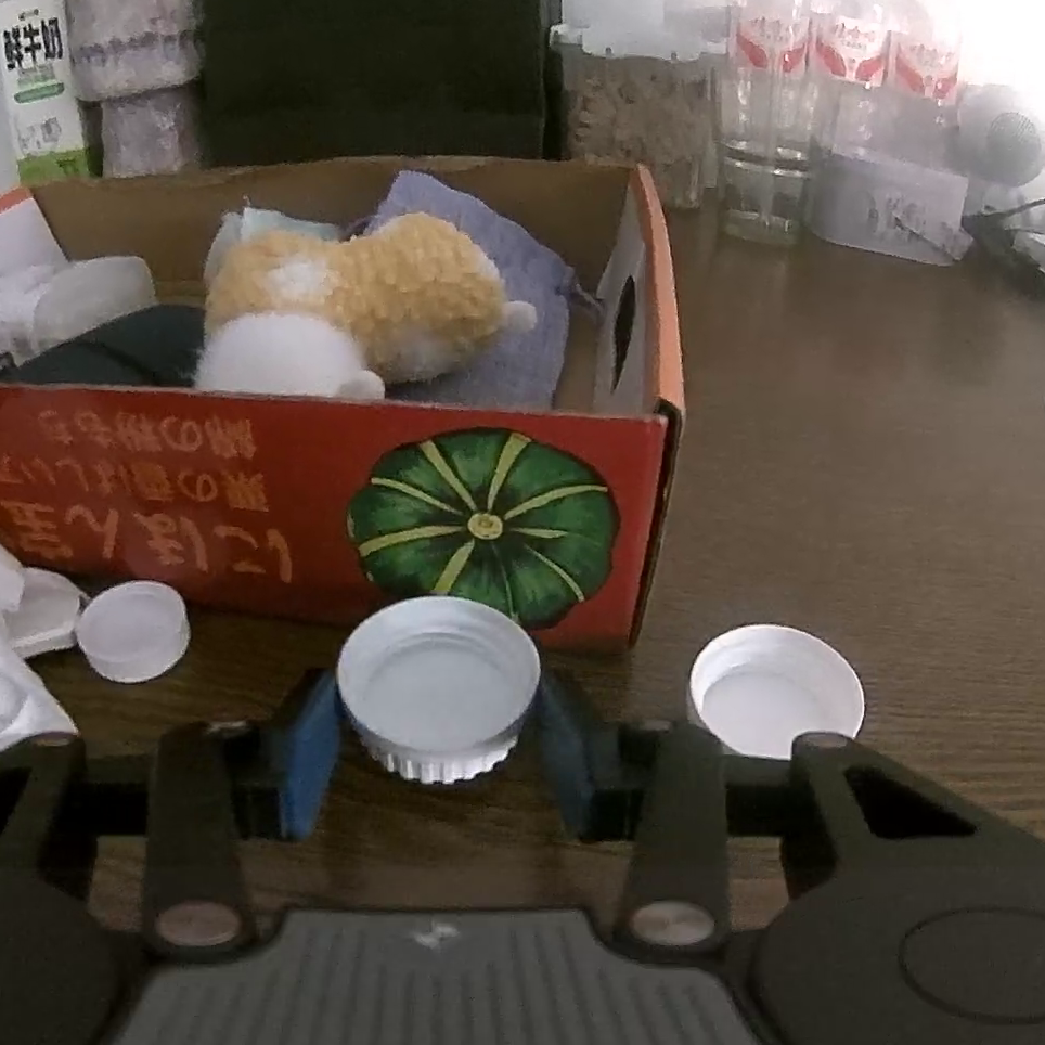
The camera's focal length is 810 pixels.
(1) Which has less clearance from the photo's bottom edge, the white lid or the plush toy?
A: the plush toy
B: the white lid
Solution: B
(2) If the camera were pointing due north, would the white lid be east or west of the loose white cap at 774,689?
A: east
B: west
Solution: B
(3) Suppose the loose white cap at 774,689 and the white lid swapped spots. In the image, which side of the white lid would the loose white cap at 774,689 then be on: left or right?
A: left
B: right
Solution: A
